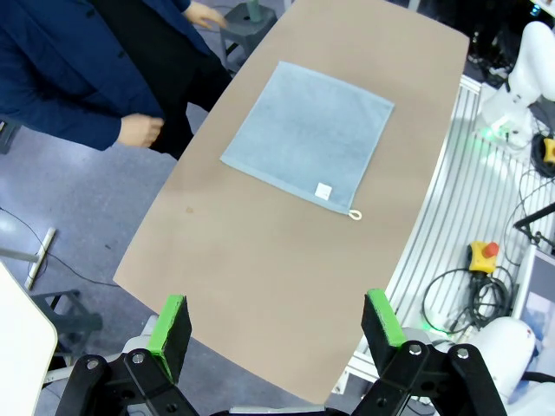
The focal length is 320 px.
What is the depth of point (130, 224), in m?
1.73
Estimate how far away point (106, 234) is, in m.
1.73
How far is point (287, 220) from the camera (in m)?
0.72
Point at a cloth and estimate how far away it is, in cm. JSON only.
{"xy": [307, 139], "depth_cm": 76.6}
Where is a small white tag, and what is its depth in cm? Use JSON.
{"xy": [323, 192], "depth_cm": 72.8}
